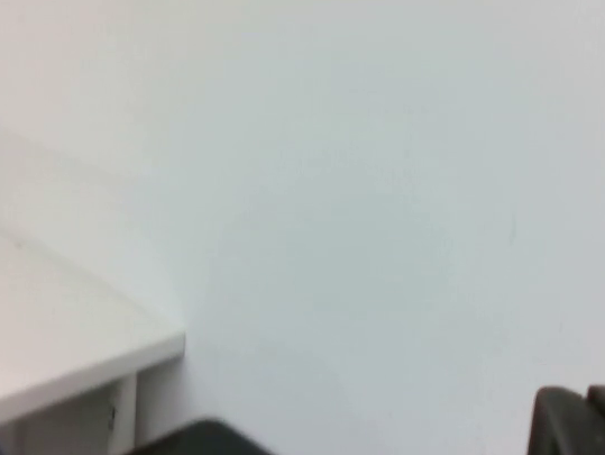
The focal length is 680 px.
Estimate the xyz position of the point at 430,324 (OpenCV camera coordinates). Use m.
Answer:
(0.125, 0.095, 0.659)

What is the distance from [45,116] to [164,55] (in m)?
0.27

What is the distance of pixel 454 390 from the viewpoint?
2.156 feet

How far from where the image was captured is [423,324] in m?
0.66

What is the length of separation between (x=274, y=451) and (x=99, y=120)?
488mm

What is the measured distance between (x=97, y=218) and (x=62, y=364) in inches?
8.99

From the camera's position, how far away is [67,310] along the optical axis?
3.112ft

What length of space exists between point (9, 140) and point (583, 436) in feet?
3.56

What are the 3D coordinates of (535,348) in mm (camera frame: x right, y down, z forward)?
(205, 107, 597)

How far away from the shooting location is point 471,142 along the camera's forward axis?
596 millimetres

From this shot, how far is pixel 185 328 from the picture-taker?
35.46 inches

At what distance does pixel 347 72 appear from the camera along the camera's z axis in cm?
66.0

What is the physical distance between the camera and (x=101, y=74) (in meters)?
0.89

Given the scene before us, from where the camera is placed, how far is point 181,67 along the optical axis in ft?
2.63

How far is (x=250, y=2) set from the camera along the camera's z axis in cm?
71.7

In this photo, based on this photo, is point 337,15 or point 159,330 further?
point 159,330

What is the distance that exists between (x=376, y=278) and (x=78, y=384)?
1.290 feet

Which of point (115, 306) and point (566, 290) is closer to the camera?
point (566, 290)

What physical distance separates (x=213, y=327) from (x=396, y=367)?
272mm

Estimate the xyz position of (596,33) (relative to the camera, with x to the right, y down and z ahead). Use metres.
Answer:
(0.221, -0.146, 0.518)
